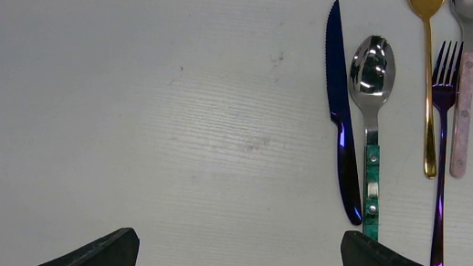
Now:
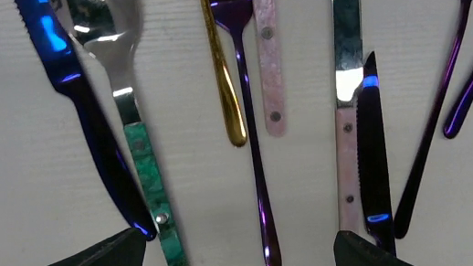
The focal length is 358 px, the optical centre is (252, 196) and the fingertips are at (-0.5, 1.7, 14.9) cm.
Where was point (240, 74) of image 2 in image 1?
[440, 135]
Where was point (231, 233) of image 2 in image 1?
[411, 237]
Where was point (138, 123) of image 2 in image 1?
[376, 145]
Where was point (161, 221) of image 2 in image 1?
[372, 211]
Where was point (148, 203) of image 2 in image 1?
[364, 197]
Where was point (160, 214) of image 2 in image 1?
[372, 206]
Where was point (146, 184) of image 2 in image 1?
[369, 183]
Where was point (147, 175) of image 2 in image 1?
[371, 177]
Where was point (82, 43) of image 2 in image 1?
[360, 93]
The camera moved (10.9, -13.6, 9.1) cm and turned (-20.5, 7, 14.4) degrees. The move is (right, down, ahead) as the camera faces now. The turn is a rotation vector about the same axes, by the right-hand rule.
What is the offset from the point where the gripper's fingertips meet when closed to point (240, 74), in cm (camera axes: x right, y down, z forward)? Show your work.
In image 1: (440, 135)
Lens distortion: small
With the camera's turn undone = (440, 135) rotated by (20.5, -7, -14.4) degrees = (372, -50)
Parallax in x = 372 - 240 = 132 px
Pixels from centre = 372 - 252 = 120 px
Depth = (focal length * move right - pixels from centre * move ahead) / parallax = (358 * 10.9 - 120 * 9.1) / 132 = (3902.2 - 1092) / 132 = 2810.2 / 132 = 21.3 cm
Right of the camera = (x - centre x) * depth / focal length = (240 - 252) * 21.3 / 358 = -0.7 cm
Down from the camera = (y - centre y) * depth / focal length = (74 - 196) * 21.3 / 358 = -7.3 cm
From the fingertips = (right, down, depth) - fingertips = (-0.7, -7.3, 21.3) - (-0.5, 1.7, 14.9) = (-0.2, -9.0, 6.4) cm
Between the fingers? no
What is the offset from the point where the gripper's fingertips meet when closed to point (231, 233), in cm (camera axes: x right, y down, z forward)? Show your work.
In image 1: (411, 237)
Lens distortion: small
With the camera's turn undone = (411, 237) rotated by (20.5, -7, -14.4) degrees = (356, 73)
Parallax in y = 73 - 233 = -160 px
Pixels from centre = 73 - 196 = -123 px
Depth = (focal length * move down - pixels from centre * move ahead) / parallax = (358 * (-13.6) - (-123) * 9.1) / (-160) = (-4868.8 - (-1119.3)) / (-160) = -3749.5 / (-160) = 23.4 cm
Right of the camera = (x - centre x) * depth / focal length = (231 - 252) * 23.4 / 358 = -1.4 cm
Down from the camera = (y - centre y) * depth / focal length = (233 - 196) * 23.4 / 358 = 2.4 cm
From the fingertips = (right, down, depth) - fingertips = (-1.4, 2.4, 23.4) - (-0.5, 1.7, 14.9) = (-0.9, 0.7, 8.5) cm
Between the fingers? no
